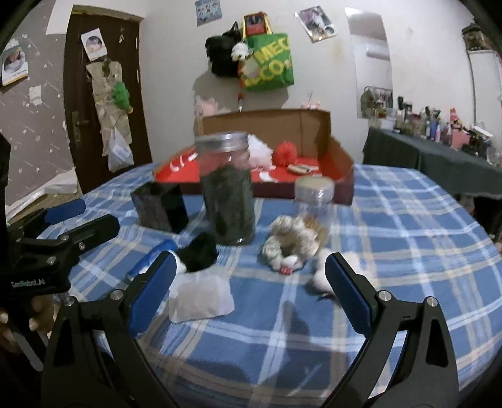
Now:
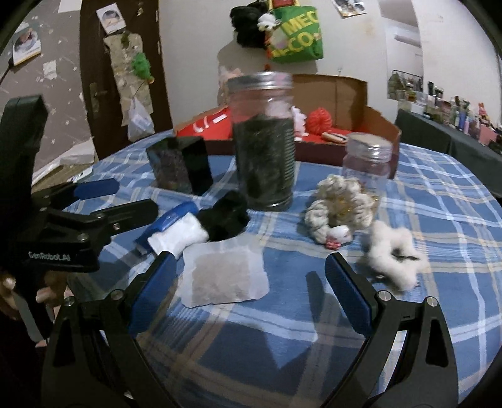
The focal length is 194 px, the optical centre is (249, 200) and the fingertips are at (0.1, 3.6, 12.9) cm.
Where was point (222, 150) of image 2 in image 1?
[195, 191]
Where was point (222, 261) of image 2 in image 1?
[198, 288]
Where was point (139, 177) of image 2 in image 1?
[124, 215]
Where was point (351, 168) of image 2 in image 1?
[304, 204]
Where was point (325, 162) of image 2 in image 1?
[286, 197]
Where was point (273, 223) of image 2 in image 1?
[238, 256]
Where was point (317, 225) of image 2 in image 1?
[271, 257]
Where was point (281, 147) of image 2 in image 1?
[240, 194]
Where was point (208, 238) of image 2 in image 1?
[186, 270]
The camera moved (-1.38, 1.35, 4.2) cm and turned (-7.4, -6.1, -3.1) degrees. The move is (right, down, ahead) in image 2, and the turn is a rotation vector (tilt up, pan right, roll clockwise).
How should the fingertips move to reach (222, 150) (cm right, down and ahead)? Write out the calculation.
Same point in image 1: (195, 191)
Lens distortion: too large to triangulate
Estimated depth ~ 28.7 cm
Right of the camera ~ -4.0 cm
Down from the camera ~ -7.6 cm
Offset = (right, down, depth) - fingertips = (-4.0, -7.6, 28.7) - (0.1, 3.6, 12.9) = (-4.1, -11.2, 15.8) cm
Between the fingers? no
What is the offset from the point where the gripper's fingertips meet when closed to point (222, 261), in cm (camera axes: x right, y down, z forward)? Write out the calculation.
Same point in image 1: (198, 288)
Lens distortion: too large to triangulate
Estimated depth ~ 13.5 cm
Right of the camera ~ -2.0 cm
Down from the camera ~ 4.5 cm
Offset = (right, down, depth) - fingertips = (-2.0, 4.5, 13.5) - (0.1, 3.6, 12.9) = (-2.1, 0.9, 0.6) cm
Between the fingers? maybe
